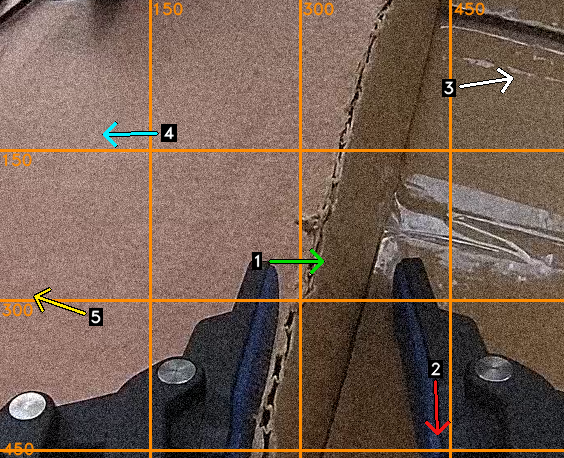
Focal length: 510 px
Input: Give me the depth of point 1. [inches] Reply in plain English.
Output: Roughly 3.1 inches from the viewpoint.
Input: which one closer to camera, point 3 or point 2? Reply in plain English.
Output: Point 2 is closer.
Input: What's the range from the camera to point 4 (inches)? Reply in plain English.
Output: Its depth is about 6.7 inches.
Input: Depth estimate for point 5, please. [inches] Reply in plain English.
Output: About 6.0 inches from the camera.
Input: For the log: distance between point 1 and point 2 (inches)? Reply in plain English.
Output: About 1.3 inches apart.
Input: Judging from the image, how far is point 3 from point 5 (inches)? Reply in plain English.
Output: About 6.8 inches.
